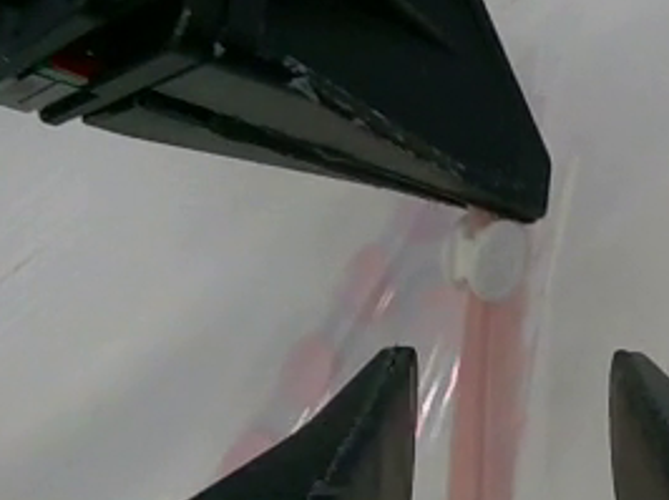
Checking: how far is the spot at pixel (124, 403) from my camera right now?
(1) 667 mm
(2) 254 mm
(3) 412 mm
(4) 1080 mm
3
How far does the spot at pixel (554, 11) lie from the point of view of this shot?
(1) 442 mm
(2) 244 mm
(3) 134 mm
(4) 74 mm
1
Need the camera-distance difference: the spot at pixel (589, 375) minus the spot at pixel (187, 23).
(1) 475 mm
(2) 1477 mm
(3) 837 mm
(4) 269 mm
4
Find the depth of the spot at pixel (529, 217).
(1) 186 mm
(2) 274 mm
1
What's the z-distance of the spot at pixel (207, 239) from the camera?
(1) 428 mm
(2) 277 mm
1
